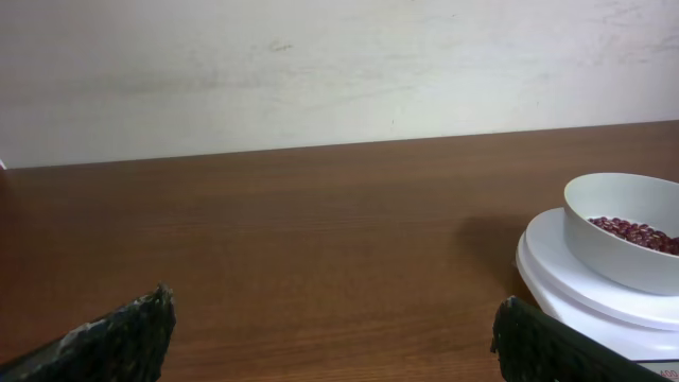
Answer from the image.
> Estimate the distance from the camera to the point at (x=17, y=263). [inches] No need to be exact.
15 in
> The point at (x=466, y=294) vs the point at (x=371, y=73), which is nearer the lens?
the point at (x=466, y=294)
> What's nearer the camera in this picture, the point at (x=366, y=40) or the point at (x=475, y=223)?
the point at (x=475, y=223)
> What's the distance from my viewpoint to the point at (x=468, y=295), in inches? No need to be exact.
12 in
> From the camera's point of view, is the point at (x=133, y=176) more than 10 in away?
yes
> How far is it from the point at (x=366, y=40) over to the point at (x=475, y=223), in inches? No need to be exact.
13 in
